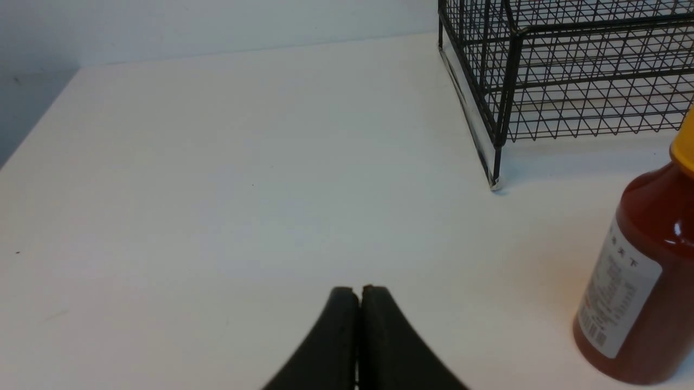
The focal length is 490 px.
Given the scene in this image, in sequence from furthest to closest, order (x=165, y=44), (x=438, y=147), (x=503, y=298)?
(x=165, y=44), (x=438, y=147), (x=503, y=298)

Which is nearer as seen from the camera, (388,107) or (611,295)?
(611,295)

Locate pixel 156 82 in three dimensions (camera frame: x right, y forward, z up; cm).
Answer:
(-21.4, 54.7, 13.3)

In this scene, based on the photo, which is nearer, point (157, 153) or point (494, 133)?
point (494, 133)

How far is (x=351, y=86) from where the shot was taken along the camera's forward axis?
1.652ft

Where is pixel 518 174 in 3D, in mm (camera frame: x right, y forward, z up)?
(131, 380, 20)

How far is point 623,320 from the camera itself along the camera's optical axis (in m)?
0.22

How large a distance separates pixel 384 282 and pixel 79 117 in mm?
379

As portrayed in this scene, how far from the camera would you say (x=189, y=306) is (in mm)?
311

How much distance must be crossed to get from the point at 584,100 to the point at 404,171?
18.6cm

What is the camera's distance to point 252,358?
0.28 metres

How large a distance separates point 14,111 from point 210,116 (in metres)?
0.25

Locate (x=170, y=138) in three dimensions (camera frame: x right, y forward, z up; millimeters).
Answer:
(-166, 458, 58)

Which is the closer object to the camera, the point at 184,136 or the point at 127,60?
the point at 184,136

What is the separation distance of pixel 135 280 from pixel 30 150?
0.745ft

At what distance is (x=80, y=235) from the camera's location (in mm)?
369

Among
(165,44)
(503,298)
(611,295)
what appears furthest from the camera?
(165,44)

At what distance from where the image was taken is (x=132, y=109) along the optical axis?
19.90 inches

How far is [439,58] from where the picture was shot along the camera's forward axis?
0.53 metres

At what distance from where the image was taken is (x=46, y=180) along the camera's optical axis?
425 mm

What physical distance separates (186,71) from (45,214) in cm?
23.8

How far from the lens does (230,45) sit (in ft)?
1.91

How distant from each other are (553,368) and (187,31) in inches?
20.20
